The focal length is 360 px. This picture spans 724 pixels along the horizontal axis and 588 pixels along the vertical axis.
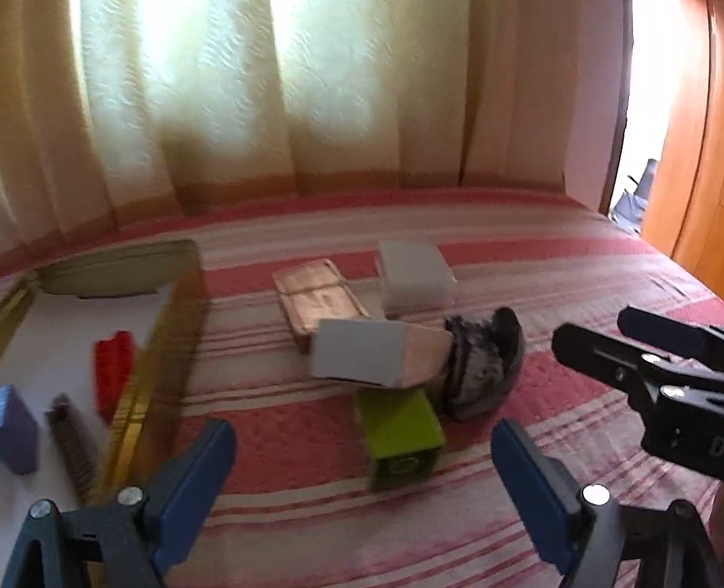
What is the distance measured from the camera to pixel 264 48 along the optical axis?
33.5 cm

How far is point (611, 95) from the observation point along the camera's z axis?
585 mm

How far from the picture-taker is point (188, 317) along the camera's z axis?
0.21 m

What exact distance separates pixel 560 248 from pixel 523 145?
251 mm

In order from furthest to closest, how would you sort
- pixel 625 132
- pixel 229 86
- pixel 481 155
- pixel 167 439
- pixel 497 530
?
pixel 625 132 > pixel 481 155 > pixel 229 86 > pixel 167 439 > pixel 497 530

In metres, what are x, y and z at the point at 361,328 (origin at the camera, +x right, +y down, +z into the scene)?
(0.000, 0.014, 0.138)

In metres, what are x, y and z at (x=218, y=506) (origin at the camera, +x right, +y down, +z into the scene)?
(-0.067, 0.096, 0.132)

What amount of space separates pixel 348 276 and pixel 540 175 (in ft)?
1.61

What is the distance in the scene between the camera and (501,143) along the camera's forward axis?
1.693 feet

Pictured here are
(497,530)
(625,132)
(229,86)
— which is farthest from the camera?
(625,132)

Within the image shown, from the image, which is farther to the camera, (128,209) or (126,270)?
(128,209)

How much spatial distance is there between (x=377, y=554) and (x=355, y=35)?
1.628 feet

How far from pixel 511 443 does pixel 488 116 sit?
1.721 feet

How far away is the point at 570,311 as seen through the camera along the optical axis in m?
0.27

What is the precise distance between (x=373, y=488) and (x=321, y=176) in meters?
0.42

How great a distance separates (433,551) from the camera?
11.9cm

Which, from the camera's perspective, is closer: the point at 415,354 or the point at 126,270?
the point at 415,354

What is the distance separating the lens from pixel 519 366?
17.8cm

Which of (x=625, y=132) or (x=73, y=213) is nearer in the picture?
(x=73, y=213)

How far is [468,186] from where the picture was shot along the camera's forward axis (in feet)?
1.82

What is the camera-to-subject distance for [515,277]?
0.32m

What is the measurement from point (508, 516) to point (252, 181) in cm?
45.4

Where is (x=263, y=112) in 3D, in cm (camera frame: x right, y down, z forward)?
(-12.0, -22.5, 38.4)
